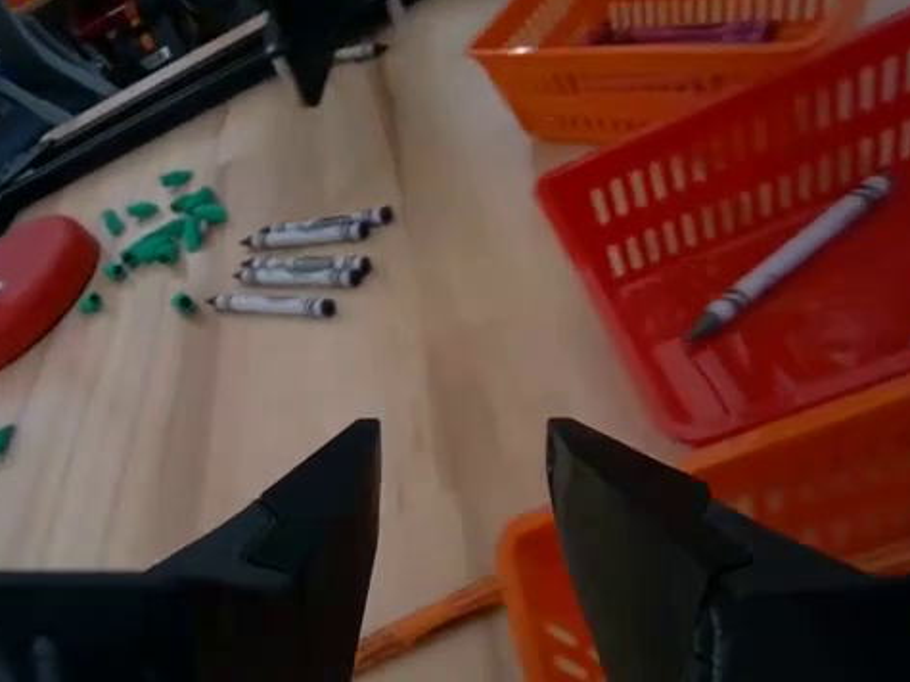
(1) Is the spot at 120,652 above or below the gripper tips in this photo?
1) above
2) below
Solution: 2
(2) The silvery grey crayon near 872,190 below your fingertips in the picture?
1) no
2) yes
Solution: 1
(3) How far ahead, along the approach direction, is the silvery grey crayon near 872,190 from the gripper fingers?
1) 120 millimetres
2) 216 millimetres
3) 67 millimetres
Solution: 1
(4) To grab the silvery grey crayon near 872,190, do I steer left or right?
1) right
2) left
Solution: 1
